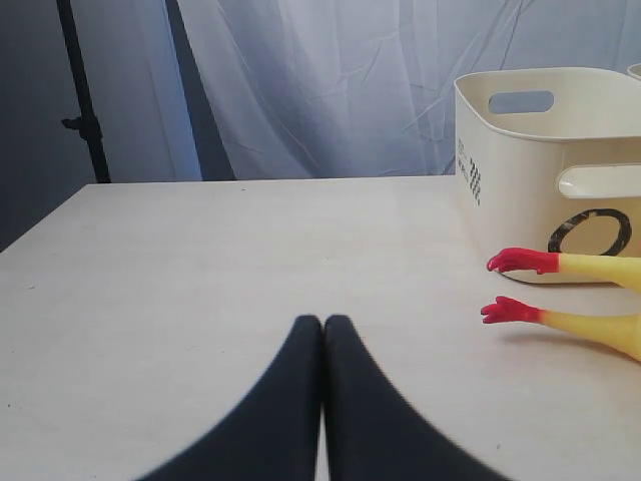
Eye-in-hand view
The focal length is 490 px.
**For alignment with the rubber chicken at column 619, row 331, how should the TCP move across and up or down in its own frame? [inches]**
right by 8.2 in, then down by 4.9 in

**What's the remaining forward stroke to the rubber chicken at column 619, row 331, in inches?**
7.8 in

